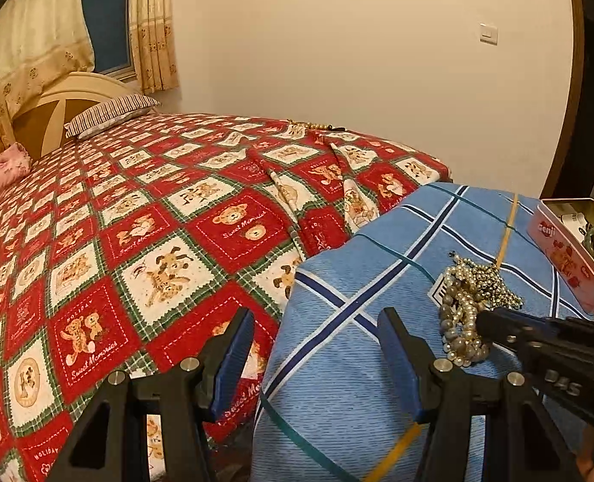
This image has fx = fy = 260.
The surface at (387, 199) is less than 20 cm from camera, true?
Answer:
No.
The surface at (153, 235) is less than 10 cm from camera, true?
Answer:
No.
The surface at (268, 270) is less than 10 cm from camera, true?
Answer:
No.
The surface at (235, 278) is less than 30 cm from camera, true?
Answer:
Yes.
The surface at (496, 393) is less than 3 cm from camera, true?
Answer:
No.
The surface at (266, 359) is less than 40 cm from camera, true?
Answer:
Yes.
